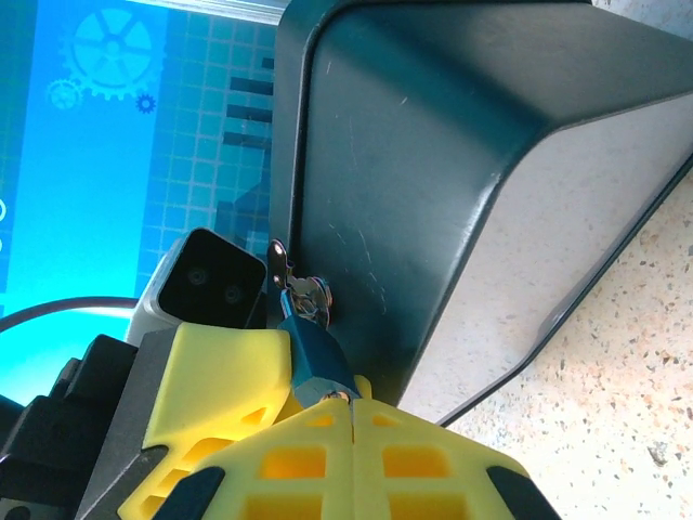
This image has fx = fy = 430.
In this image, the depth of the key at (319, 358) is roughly 0.11 m.
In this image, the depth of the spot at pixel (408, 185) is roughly 0.09 m.
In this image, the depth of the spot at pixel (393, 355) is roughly 0.11 m.
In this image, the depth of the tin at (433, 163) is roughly 0.08 m.
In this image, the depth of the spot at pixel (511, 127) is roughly 0.07 m.
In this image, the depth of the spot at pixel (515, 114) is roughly 0.07 m.
